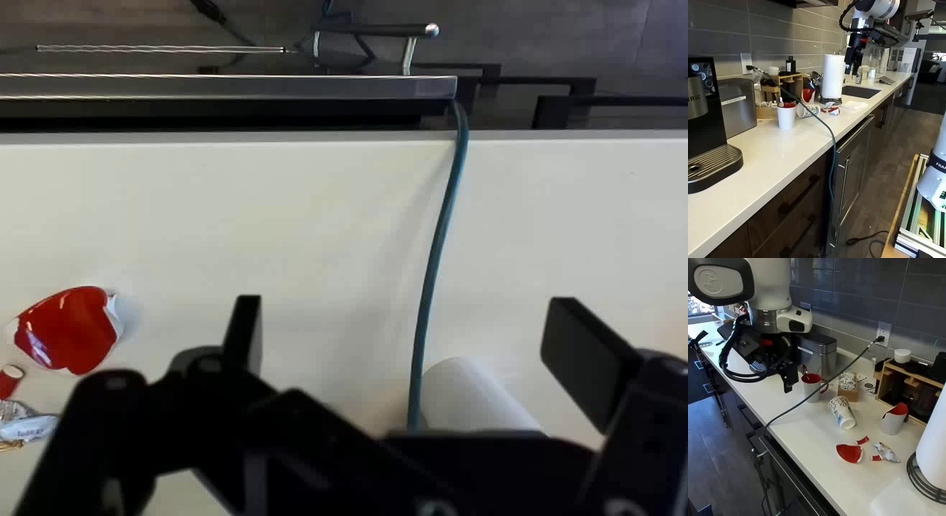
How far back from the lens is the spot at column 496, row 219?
The depth is 45.5 cm.

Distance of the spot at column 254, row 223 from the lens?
Somewhere near 41.1 cm.

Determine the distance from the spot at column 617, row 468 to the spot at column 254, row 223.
Close to 35.4 cm.

